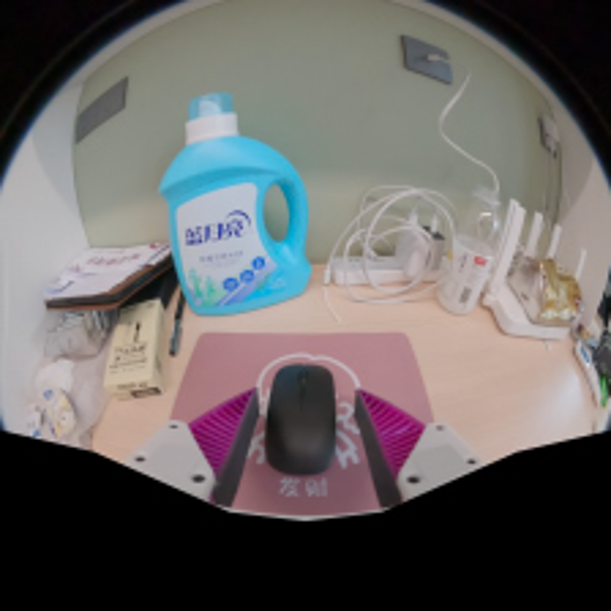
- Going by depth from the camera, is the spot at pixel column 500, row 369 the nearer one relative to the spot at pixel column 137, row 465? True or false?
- false
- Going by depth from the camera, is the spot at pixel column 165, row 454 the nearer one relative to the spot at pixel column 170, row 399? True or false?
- true
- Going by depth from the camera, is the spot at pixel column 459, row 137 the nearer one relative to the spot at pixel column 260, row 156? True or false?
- false
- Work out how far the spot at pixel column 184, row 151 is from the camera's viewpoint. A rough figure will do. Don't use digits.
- one hundred ninety millimetres
